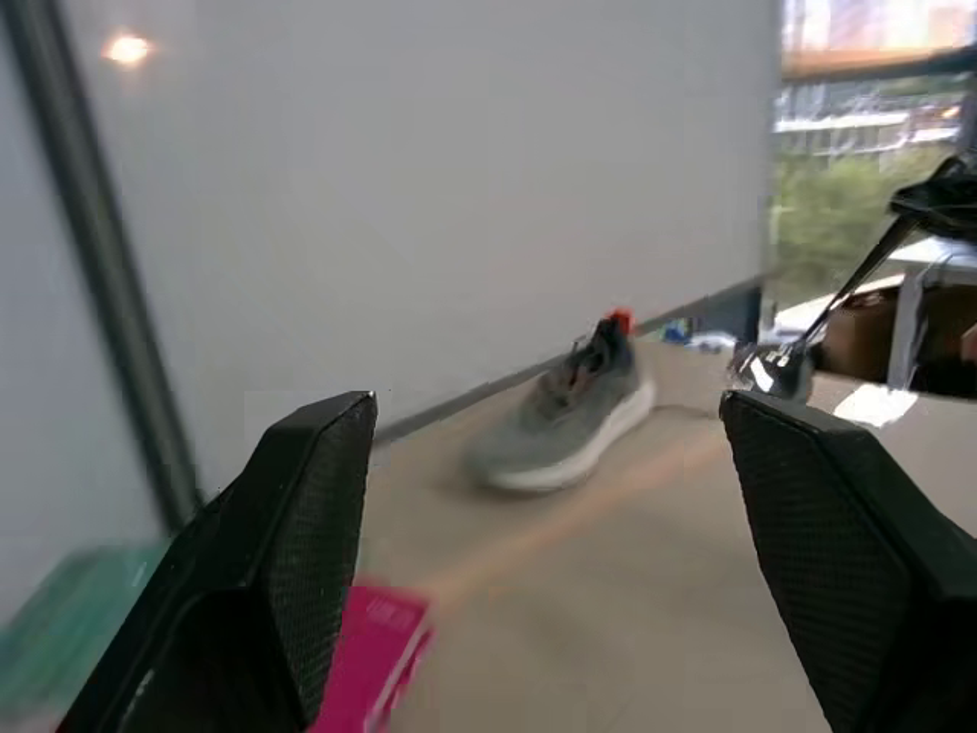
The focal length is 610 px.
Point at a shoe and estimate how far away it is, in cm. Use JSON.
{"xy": [562, 417], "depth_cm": 60.4}
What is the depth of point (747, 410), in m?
0.095
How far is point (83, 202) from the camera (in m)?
0.638
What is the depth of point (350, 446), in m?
0.086
